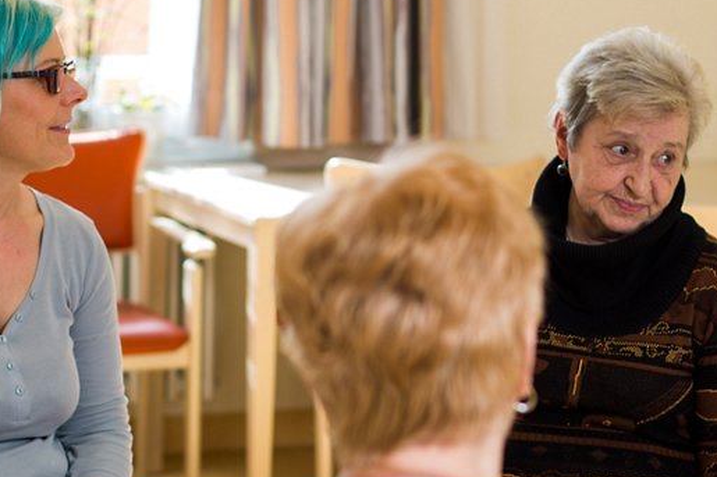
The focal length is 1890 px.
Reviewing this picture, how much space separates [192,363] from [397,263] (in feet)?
10.7

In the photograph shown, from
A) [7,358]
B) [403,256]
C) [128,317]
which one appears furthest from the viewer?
[128,317]

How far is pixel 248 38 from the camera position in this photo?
4.94 meters

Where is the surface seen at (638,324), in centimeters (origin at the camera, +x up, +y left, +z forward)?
(-11, -35, 237)

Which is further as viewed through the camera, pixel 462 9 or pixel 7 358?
pixel 462 9

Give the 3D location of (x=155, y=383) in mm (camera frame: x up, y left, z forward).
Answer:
(-376, 527, 4889)

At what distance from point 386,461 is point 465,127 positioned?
3841mm

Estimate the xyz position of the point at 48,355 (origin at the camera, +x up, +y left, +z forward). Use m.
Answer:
(-0.15, 0.39, 2.38)

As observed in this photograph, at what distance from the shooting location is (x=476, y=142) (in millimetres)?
5232

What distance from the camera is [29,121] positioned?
2436mm

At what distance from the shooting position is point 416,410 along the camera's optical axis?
1.28m

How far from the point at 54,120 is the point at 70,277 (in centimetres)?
21

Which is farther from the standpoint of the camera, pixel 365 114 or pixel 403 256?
pixel 365 114

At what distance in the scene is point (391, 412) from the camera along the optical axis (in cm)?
128

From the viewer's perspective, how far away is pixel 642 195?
240cm

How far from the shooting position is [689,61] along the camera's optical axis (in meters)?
2.49

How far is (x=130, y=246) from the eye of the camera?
470 cm

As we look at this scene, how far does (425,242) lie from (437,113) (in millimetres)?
3847

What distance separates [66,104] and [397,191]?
127 cm

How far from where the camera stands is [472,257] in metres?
1.28

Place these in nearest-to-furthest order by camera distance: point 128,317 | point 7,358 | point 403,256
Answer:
1. point 403,256
2. point 7,358
3. point 128,317

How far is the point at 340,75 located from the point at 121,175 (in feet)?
2.31
